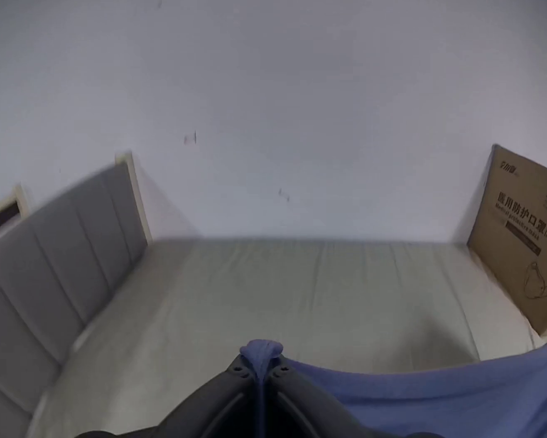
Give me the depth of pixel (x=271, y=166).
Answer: 82.9 centimetres
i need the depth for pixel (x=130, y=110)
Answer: 73.0 centimetres
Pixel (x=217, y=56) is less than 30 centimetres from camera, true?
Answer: No
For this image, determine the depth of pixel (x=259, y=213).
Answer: 90.4 centimetres
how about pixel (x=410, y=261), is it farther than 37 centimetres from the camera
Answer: Yes
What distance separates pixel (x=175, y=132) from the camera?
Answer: 77.6 centimetres
